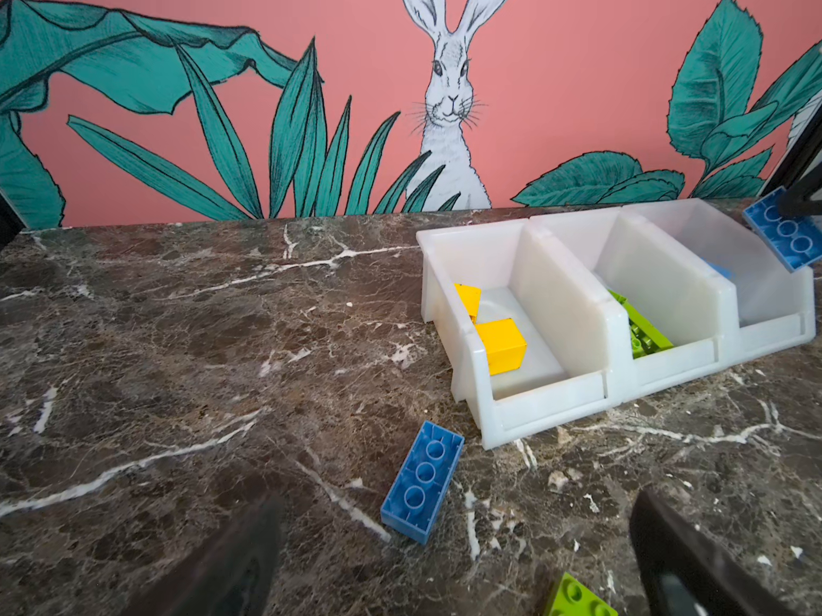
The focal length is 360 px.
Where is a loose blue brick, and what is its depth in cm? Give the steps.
Position in the image: (421, 488)
Edge pixels: (399, 470), (445, 491)
Apparent size = √((445 - 399)² + (491 - 470)²) = 51 px
True size ≈ 3.3 cm
Depth = focal length × true size / apparent size = 360 × 3.3 / 51 = 23.3 cm
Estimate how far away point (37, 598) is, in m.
0.193
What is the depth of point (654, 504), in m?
0.086
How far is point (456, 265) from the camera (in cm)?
36.1
